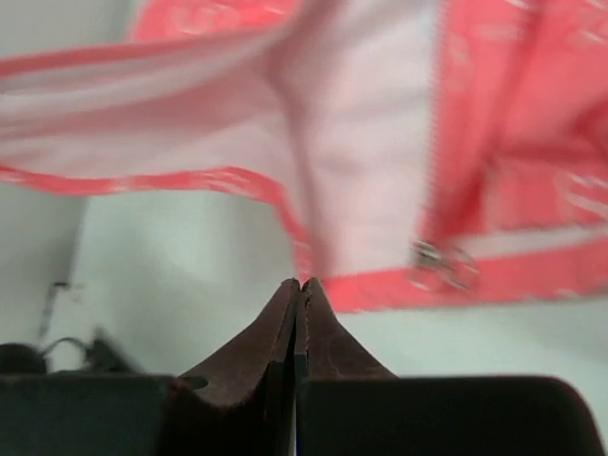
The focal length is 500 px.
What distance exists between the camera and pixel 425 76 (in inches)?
11.05

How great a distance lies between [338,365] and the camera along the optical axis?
0.270ft

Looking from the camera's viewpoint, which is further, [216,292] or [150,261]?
[150,261]

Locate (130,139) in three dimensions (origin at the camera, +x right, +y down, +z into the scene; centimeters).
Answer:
(-9.4, -4.8, 27.0)

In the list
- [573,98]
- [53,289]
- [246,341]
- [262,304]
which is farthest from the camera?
[53,289]

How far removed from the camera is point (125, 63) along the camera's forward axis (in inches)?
9.82

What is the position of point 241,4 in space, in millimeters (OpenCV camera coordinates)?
(-41, -148, 326)

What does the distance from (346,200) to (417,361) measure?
11.0cm

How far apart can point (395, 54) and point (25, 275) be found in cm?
66.6

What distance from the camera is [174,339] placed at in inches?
18.04

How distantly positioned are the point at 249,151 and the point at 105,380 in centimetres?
28.4

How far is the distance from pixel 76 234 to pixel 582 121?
739mm

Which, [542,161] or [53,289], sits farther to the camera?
[53,289]

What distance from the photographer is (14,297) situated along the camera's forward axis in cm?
73.7

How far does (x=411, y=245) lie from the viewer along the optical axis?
0.274 meters

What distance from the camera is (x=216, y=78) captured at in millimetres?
289

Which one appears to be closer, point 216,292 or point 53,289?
point 216,292

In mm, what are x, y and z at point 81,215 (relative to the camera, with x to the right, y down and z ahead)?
(-344, -19, 772)

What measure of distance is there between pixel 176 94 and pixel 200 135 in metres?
0.029

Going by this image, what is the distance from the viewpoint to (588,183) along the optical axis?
0.203 m

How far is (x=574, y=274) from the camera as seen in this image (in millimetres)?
206

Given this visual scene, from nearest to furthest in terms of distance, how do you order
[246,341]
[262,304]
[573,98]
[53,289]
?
[246,341] < [573,98] < [262,304] < [53,289]

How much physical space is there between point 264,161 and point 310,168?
4.0cm
